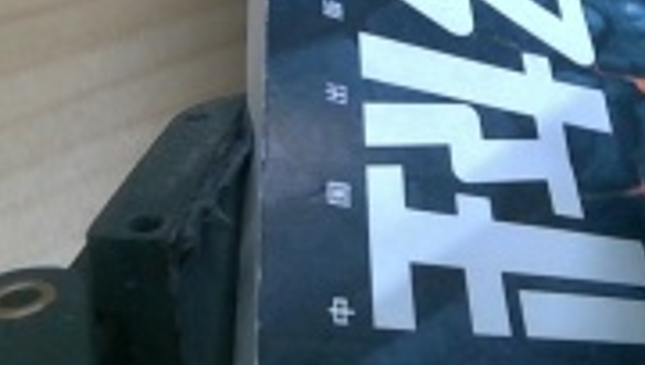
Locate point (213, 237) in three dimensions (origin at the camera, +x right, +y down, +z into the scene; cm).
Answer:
(-1.0, 0.5, 7.4)

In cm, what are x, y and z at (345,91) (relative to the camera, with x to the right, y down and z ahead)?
(0.3, -1.0, 8.5)

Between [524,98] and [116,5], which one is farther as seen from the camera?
[116,5]

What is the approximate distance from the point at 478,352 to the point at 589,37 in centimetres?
5.0

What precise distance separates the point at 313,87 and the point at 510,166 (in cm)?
2.4

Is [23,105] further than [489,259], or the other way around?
[23,105]

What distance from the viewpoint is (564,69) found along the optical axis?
97 millimetres

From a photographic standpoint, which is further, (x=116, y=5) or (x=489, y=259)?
(x=116, y=5)

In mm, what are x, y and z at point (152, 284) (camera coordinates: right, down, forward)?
(-14, 8, 68)

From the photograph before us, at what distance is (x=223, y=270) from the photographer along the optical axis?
77 mm

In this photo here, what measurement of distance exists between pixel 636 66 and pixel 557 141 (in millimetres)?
24

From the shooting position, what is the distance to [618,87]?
100 mm

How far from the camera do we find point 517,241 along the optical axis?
84 mm

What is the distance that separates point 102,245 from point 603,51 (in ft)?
0.234

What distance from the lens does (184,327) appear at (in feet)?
0.228

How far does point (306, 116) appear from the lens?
0.082 metres

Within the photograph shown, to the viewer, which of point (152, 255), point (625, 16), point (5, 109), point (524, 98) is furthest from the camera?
point (5, 109)

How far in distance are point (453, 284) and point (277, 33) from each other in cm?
3.3

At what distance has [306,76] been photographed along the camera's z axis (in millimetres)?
84

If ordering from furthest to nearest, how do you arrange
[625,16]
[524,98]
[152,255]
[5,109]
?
[5,109], [625,16], [524,98], [152,255]

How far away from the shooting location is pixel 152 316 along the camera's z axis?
69 millimetres

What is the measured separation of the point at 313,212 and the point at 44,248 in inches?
2.89

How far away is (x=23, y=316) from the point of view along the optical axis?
6.7 cm
